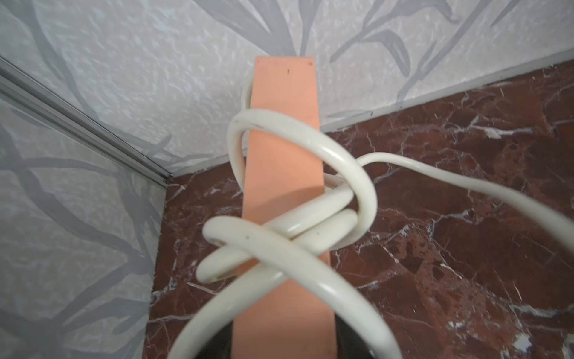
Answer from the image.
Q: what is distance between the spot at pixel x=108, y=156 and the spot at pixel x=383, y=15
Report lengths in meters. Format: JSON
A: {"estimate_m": 0.544}
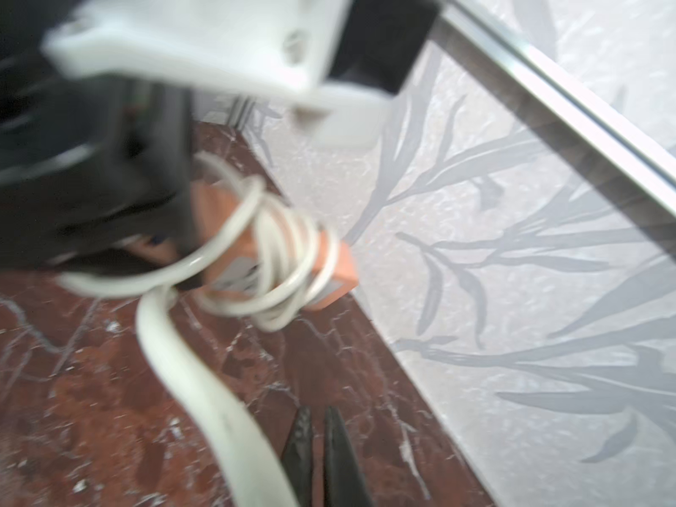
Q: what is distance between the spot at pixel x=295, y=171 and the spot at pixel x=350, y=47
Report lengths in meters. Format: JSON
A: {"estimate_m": 0.558}
